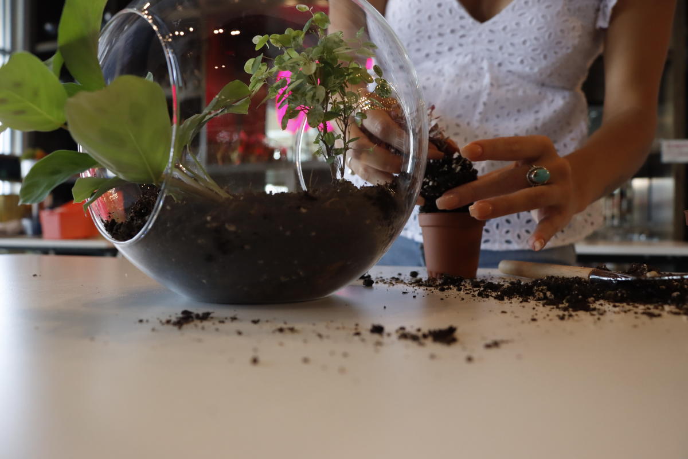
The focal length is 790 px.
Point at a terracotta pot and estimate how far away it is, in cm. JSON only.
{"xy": [451, 242], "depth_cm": 70.2}
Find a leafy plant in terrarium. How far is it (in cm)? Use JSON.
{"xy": [320, 82], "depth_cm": 55.9}
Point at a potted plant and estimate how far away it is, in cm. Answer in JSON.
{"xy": [448, 224], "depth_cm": 69.9}
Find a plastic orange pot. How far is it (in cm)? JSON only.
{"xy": [66, 222], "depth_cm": 199.2}
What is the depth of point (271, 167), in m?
0.58
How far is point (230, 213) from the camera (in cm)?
51.7
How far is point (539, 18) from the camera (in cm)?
87.4
